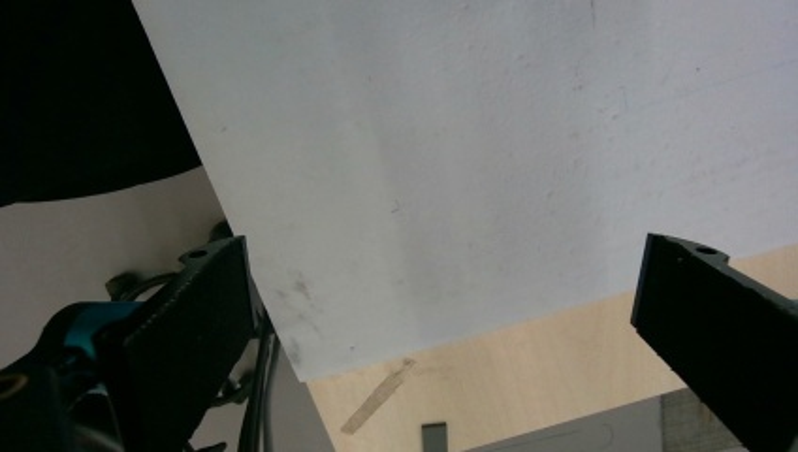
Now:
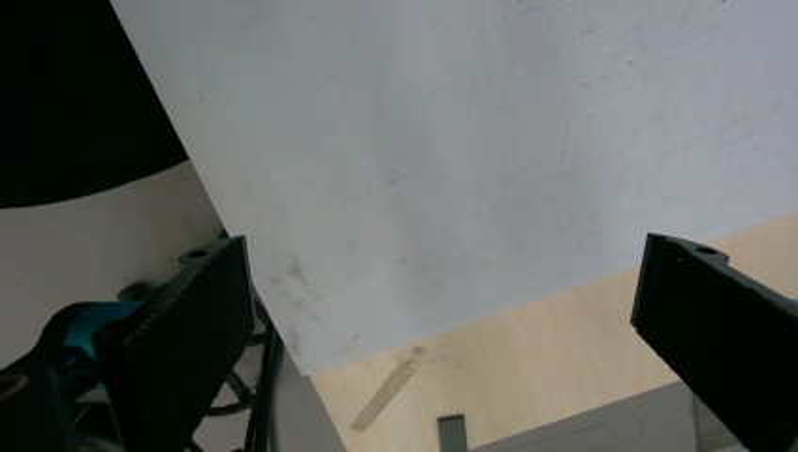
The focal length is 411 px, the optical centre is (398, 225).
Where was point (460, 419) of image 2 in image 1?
[442, 426]
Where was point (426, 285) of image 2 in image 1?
[419, 305]
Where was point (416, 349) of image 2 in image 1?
[406, 361]
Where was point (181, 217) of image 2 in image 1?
[174, 210]
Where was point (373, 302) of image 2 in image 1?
[370, 318]
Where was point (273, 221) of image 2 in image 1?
[283, 240]
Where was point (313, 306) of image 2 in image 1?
[314, 318]
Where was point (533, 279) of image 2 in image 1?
[517, 304]
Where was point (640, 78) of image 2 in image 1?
[623, 131]
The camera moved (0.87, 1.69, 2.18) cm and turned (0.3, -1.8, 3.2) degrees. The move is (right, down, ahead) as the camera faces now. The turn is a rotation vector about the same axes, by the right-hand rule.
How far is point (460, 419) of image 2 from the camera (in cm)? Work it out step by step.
Same point in image 1: (442, 426)
Lens distortion: small
Without the rotation = (442, 426) rotated by (-0.3, 1.8, -3.2) degrees = (467, 426)
Disparity in x = 467 − 460 = 7 px, too small to triangulate
Depth ≈ 30.7 cm
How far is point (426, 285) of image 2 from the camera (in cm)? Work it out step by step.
Same point in image 1: (419, 305)
Lens distortion: small
Without the rotation = (419, 305) rotated by (-0.3, 1.8, -3.2) degrees = (437, 306)
Disparity in y = 306 − 285 = 21 px
Pixels from centre = 306 − 225 = 81 px
Depth = (focal length × move down − pixels from centre × move ahead) ÷ disparity = (411 × 1.69 − 81 × 2.18) ÷ 21 = (694.59 − 176.58) ÷ 21 = 518.01 ÷ 21 = 24.7 cm
